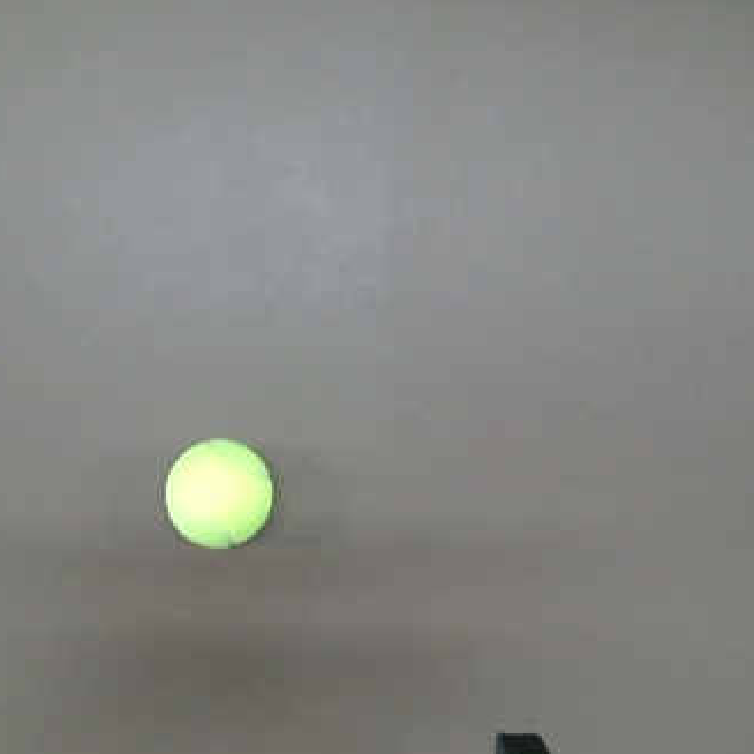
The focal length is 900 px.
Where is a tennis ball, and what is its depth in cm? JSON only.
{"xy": [220, 494], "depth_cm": 53.7}
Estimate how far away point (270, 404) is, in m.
0.578
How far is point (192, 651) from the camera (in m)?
0.591
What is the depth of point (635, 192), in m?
0.568
